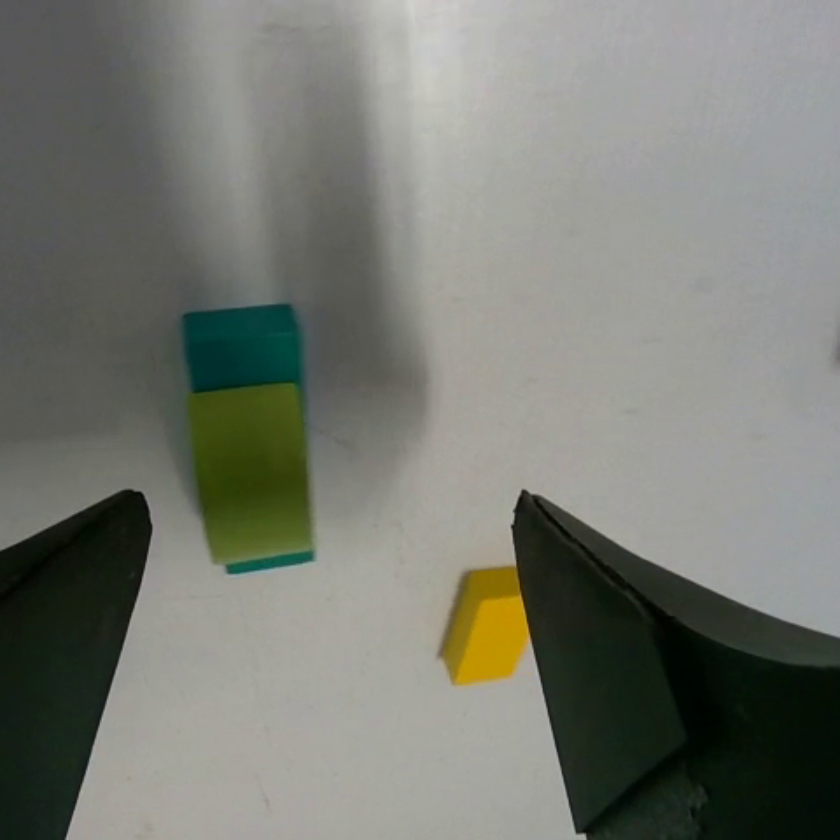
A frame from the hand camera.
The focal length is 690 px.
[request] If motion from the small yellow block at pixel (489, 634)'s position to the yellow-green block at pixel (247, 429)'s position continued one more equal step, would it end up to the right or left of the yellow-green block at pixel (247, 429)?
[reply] Left.
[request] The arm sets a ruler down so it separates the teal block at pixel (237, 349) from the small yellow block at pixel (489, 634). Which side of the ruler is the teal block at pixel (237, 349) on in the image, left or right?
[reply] Left.
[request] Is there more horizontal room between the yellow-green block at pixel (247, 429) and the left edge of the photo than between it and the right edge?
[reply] No.
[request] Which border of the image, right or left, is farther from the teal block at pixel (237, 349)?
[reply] Right.
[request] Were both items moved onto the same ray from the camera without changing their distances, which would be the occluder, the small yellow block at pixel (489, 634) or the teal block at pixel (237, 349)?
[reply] The teal block.
